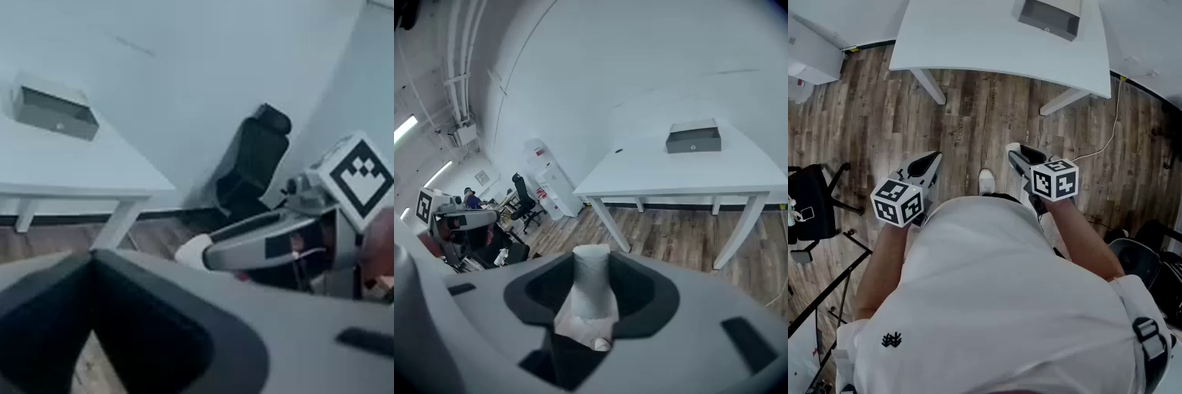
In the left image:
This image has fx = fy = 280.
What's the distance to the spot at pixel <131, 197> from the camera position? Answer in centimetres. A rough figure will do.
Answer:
68 centimetres.
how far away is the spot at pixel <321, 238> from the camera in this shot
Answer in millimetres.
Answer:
281 millimetres.
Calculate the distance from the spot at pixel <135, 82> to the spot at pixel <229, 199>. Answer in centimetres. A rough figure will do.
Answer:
112 centimetres.
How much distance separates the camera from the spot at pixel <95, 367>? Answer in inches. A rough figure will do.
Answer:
36 inches.
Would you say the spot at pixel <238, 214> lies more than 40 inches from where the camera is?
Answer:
Yes.
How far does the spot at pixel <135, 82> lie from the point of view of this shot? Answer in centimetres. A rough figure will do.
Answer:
106 centimetres.
